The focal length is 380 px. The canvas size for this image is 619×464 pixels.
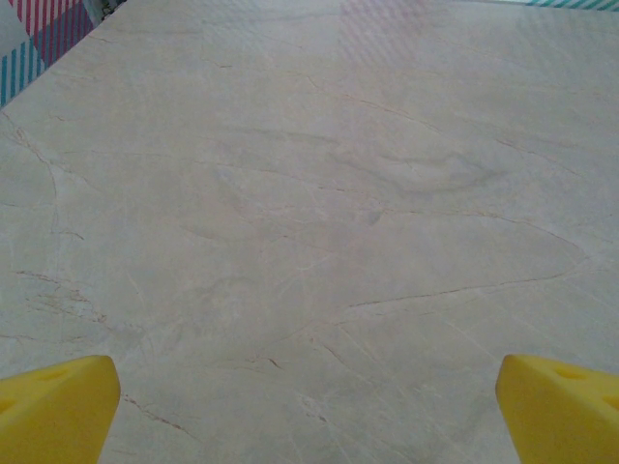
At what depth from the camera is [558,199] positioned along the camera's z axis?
0.203 meters

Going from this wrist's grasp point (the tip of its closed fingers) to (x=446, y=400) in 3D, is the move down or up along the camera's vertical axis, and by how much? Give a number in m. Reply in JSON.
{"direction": "down", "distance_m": 0.028}

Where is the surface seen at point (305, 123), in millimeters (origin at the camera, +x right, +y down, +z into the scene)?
(1, -71, 244)

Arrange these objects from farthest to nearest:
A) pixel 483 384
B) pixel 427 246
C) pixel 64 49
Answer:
pixel 64 49 > pixel 427 246 > pixel 483 384

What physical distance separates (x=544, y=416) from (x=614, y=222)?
16.7 cm

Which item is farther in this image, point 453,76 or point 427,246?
point 453,76

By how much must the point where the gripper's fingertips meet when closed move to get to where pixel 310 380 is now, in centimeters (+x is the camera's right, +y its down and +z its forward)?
(0.2, 2.1, 5.3)

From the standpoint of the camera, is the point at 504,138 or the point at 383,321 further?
the point at 504,138

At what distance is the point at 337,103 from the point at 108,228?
0.162 meters

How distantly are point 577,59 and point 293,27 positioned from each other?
22.9cm

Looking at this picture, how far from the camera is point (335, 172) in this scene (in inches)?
8.50

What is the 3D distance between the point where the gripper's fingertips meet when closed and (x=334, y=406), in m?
0.056

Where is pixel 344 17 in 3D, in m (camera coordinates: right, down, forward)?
(0.037, -0.193, 0.338)

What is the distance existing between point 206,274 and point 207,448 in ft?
0.236

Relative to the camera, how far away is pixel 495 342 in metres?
0.155

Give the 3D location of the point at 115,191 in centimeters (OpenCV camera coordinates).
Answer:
(-10.3, -2.3, 20.7)

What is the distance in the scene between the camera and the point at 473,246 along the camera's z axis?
0.184 metres

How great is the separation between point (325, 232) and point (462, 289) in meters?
0.069

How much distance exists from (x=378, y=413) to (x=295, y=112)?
0.613 feet

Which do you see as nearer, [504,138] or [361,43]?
[504,138]

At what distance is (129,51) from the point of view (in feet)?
0.988

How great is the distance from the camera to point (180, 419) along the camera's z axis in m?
0.137

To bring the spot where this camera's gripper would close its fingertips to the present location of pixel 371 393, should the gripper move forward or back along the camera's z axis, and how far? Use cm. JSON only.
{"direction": "forward", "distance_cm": 5.0}

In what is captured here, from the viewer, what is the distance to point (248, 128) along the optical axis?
0.789 feet

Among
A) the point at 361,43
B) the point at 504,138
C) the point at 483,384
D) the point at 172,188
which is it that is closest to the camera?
the point at 483,384

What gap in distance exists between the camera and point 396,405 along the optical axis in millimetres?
140

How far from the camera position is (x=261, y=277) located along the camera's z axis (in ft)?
0.570
